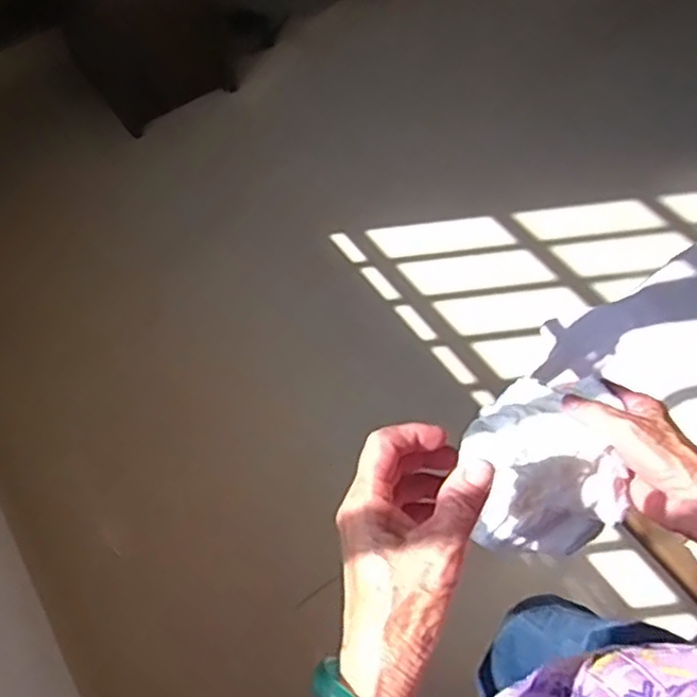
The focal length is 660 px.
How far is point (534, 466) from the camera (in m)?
0.47
